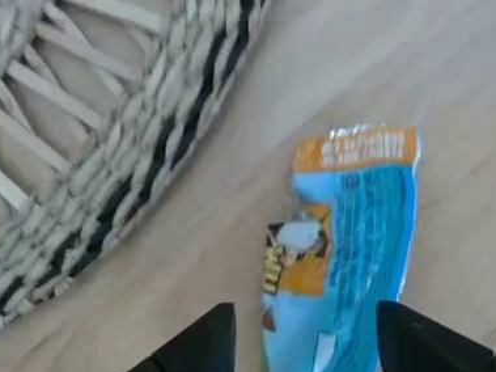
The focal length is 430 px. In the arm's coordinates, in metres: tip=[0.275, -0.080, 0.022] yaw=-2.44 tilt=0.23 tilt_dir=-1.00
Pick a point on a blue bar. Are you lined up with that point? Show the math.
Blue bar: pixel (343, 262)
Spot straight below the gripper: (295, 295)
Offset right in the image: about 0.014 m
Offset up in the image: about 0.010 m
Image right, in the arm's axes = (cos(yaw), sin(yaw)) = (cos(-2.44), sin(-2.44)) = (-0.764, -0.645)
Image up, in the arm's axes = (-sin(yaw), cos(yaw)) = (0.645, -0.764)
Move = offset right * image right + offset up * image up = 0.014 * (-0.764, -0.645) + 0.010 * (0.645, -0.764) = (-0.004, -0.017) m
New position = tip + move = (0.275, -0.080) + (-0.004, -0.017) = (0.271, -0.097) m
Length of the move = sqrt((-0.004)^2 + (-0.017)^2) = 0.017 m
Lined up (within 0.02 m)? 0.017 < 0.02, so yes
